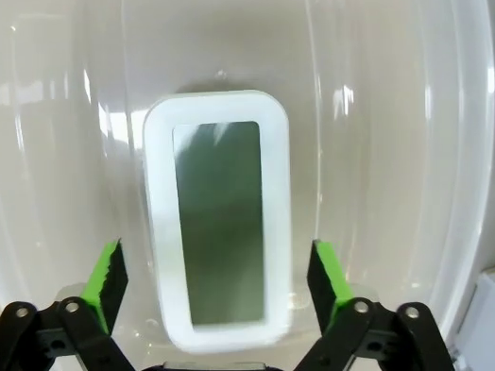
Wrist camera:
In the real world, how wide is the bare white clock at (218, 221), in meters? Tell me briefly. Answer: The real-world width of the bare white clock at (218, 221) is close to 0.070 m.
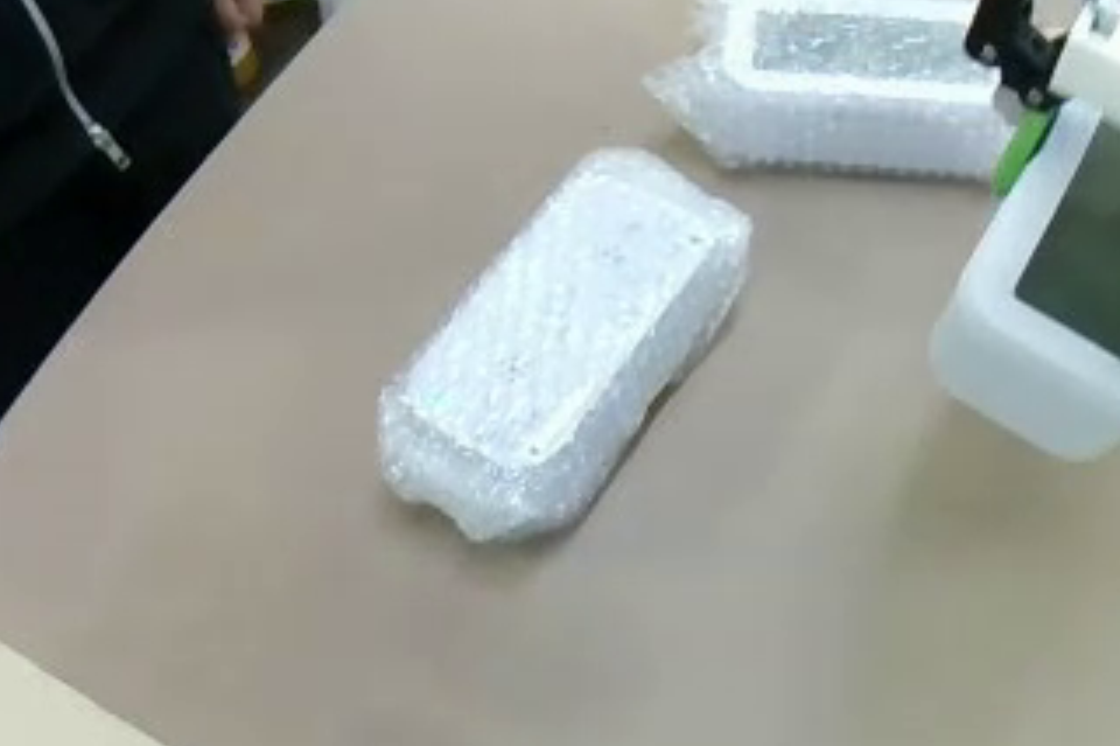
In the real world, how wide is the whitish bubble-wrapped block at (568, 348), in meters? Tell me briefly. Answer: The real-world width of the whitish bubble-wrapped block at (568, 348) is close to 0.088 m.
